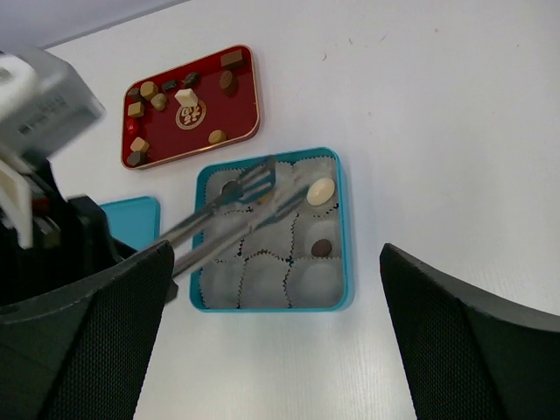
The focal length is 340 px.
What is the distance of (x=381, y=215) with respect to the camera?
0.408m

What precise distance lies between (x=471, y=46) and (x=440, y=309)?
0.454 meters

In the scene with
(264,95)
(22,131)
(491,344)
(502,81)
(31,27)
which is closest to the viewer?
(491,344)

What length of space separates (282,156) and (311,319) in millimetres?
199

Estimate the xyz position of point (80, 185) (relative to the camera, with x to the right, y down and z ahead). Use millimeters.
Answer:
(-344, -41, 583)

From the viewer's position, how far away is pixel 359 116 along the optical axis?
45.2 cm

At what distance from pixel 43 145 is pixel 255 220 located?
0.303 metres

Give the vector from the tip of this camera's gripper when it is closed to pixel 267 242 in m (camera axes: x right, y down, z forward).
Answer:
(-0.015, 0.023, 0.276)

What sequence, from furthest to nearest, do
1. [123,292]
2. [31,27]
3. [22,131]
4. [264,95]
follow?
1. [31,27]
2. [264,95]
3. [22,131]
4. [123,292]

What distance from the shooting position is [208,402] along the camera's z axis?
413 mm

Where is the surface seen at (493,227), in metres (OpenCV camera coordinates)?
(0.228, 0.019, 0.366)

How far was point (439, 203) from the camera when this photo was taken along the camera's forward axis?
39.1 cm

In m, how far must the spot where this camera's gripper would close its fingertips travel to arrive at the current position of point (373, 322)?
0.273

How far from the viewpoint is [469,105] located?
41.0 cm

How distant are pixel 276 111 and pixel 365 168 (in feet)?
0.522

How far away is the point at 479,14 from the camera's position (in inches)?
17.22

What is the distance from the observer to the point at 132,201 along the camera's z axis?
21.02 inches

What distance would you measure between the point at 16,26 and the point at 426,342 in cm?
96.0

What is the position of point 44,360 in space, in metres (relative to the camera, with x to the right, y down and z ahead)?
(-0.049, 0.031, 0.070)

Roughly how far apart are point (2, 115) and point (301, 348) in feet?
1.178

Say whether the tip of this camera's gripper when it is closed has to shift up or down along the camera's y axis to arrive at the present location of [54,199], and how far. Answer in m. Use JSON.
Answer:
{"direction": "up", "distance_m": 0.023}

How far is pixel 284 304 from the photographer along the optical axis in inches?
15.27

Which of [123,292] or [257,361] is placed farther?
[257,361]

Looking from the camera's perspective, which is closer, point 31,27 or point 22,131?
point 22,131

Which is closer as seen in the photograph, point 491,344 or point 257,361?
point 491,344

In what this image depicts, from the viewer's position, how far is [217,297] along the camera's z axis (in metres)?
0.427

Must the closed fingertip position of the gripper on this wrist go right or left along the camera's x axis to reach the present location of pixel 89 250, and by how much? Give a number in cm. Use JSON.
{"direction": "left", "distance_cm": 8.6}
